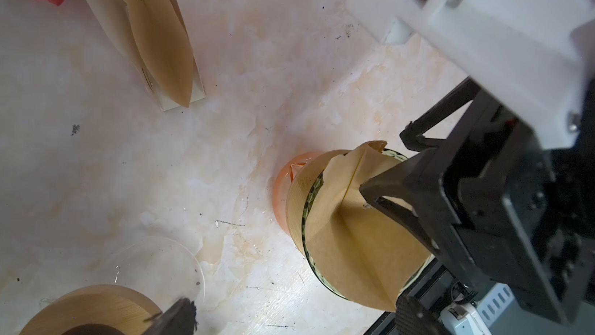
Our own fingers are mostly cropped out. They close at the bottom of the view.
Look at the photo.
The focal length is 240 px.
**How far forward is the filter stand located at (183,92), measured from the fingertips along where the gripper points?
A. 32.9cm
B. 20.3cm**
B

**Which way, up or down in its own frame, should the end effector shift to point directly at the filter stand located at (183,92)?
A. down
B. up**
B

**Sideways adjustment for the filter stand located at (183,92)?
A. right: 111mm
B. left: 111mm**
B

